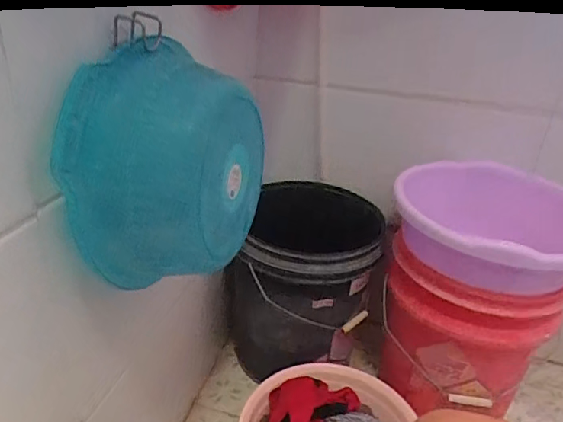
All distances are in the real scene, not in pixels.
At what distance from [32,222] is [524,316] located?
72.9cm

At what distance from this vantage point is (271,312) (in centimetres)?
90.7

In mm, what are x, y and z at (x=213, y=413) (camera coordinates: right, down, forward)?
(-142, 420, 985)

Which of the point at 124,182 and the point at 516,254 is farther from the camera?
the point at 516,254

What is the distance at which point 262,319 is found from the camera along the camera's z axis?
0.92 metres

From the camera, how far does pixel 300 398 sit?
887mm

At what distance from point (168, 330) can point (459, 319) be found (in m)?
0.58

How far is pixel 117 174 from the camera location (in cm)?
44.6

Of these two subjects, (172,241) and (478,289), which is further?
(478,289)

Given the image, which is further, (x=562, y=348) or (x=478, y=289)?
(x=562, y=348)

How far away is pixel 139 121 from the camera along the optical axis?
0.45m

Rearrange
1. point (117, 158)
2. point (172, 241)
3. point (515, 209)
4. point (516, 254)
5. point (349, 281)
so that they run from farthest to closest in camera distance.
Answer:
point (515, 209) > point (349, 281) > point (516, 254) > point (172, 241) > point (117, 158)

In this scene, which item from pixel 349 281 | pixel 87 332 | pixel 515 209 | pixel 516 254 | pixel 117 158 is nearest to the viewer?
pixel 117 158

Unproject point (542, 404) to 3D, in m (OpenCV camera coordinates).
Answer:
(0.582, 0.434, 1.060)

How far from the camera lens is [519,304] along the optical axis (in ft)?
2.50

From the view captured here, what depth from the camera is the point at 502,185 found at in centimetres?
102.0

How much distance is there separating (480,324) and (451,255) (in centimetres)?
13.6

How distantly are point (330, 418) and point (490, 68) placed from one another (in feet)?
2.14

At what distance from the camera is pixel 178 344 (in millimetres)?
1023

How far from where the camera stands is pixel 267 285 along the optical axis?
88.2 cm

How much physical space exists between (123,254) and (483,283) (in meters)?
0.55

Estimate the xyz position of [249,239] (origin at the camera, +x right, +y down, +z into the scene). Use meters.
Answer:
(-0.060, 0.054, 0.901)

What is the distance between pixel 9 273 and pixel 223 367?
0.65m
